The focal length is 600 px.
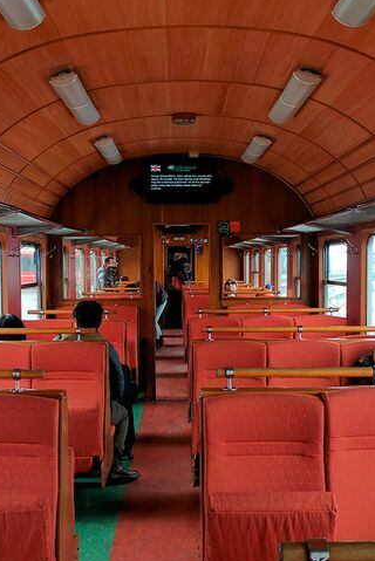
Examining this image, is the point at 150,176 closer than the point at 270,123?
No

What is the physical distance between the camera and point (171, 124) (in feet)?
24.6

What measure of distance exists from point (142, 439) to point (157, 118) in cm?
378

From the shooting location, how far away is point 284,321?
7.43m

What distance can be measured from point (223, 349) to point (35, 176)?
4.07m

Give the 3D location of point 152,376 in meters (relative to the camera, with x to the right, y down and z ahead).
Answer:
(-0.55, 1.52, 9.40)

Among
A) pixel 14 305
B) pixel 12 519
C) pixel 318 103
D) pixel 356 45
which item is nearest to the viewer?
pixel 12 519

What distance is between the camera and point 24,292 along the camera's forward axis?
8.91 metres

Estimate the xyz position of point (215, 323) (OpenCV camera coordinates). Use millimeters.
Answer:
(354, 558, 7656)

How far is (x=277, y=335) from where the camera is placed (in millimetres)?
7391

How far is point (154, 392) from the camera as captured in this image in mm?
9324

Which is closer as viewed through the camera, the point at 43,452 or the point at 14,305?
the point at 43,452

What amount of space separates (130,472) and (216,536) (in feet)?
11.1

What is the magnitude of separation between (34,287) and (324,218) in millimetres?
4592

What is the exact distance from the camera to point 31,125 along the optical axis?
6077mm

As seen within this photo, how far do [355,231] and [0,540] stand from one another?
6699mm

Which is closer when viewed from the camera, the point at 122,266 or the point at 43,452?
the point at 43,452

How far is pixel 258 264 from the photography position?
1539cm

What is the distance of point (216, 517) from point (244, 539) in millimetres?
150

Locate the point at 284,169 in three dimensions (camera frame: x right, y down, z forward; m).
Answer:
(1.43, -1.64, 8.88)

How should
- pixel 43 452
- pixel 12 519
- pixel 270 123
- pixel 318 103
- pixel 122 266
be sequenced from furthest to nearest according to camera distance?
pixel 122 266, pixel 270 123, pixel 318 103, pixel 43 452, pixel 12 519

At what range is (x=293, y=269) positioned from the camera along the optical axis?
35.7 ft

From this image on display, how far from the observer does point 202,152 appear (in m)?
9.35
